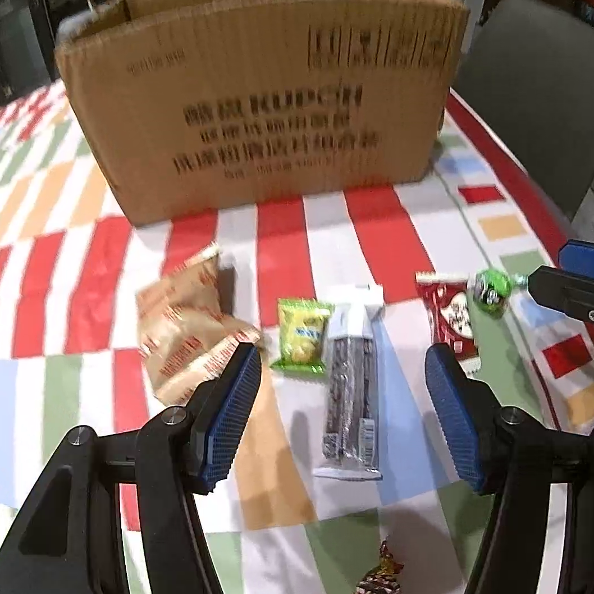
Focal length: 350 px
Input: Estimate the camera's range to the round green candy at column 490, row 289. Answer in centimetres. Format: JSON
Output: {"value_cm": 19.2}
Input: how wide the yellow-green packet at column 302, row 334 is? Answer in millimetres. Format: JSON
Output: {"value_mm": 25}
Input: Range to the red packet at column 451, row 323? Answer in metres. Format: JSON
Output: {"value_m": 0.180}
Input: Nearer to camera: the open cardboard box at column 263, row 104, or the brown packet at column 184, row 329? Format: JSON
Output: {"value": "brown packet"}
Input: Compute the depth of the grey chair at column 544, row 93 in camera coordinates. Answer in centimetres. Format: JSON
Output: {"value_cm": 53.2}
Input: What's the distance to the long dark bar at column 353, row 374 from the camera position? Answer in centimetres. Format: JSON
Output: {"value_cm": 16.7}
